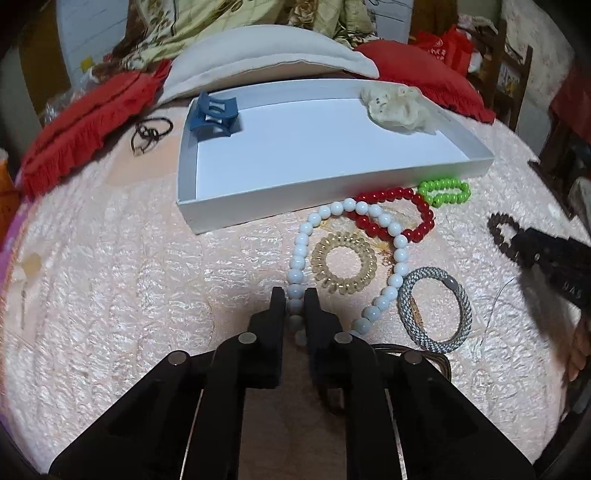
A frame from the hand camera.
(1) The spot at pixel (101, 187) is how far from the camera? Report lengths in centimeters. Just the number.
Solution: 19.0
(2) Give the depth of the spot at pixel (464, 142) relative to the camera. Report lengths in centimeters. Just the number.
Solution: 22.4
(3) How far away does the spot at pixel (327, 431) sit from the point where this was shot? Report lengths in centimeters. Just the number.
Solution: 8.6
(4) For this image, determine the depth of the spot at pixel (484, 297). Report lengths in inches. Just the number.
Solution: 4.8
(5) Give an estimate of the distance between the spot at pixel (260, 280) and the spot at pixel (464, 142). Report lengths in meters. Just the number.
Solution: 0.314
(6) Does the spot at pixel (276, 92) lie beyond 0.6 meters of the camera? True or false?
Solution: False.
